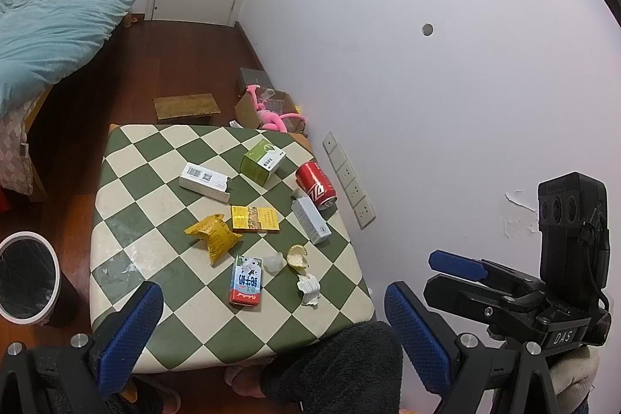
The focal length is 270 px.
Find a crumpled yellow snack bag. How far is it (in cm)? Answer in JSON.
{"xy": [217, 236], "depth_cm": 48.4}
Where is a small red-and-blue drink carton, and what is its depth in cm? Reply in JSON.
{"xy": [246, 281], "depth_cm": 46.9}
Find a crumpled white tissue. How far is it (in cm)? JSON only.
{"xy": [309, 287], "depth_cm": 50.1}
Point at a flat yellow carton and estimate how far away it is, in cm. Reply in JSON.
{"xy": [255, 219], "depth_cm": 57.5}
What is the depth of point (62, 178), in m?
0.892
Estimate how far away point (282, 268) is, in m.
0.535
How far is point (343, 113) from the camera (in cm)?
107.2
